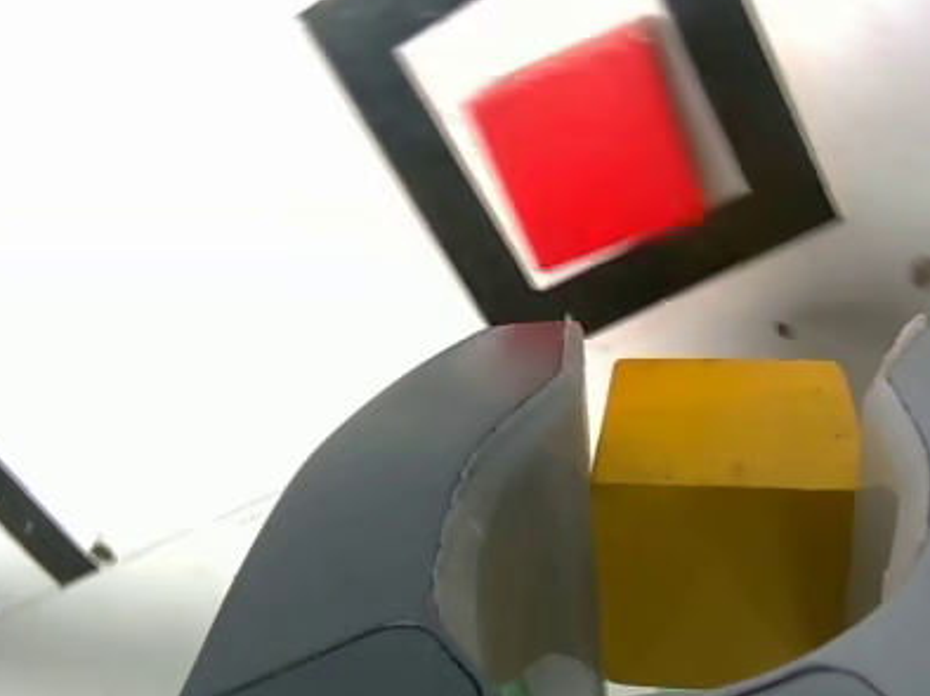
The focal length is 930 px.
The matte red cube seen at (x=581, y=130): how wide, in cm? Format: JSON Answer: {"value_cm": 3.9}
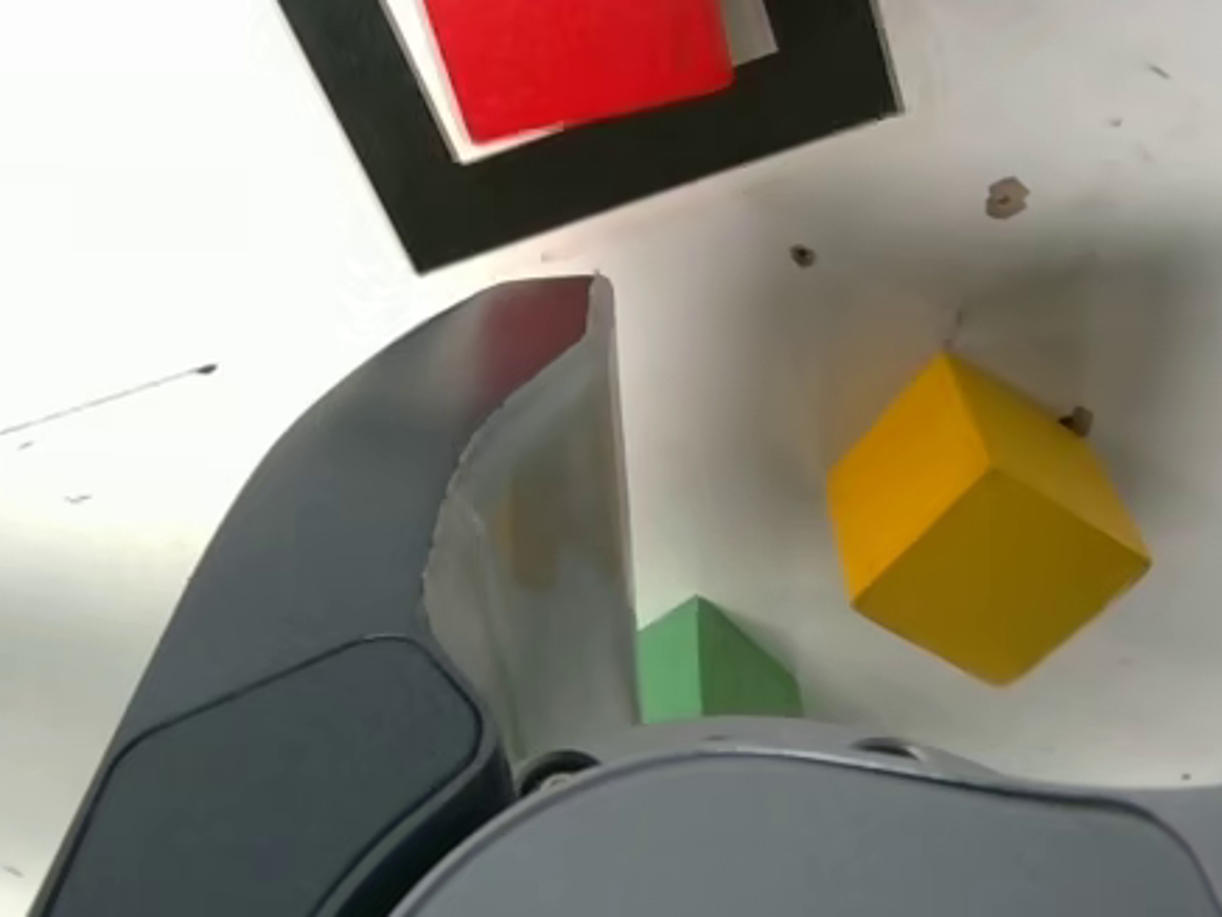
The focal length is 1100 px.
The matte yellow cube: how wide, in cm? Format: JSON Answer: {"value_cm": 5.4}
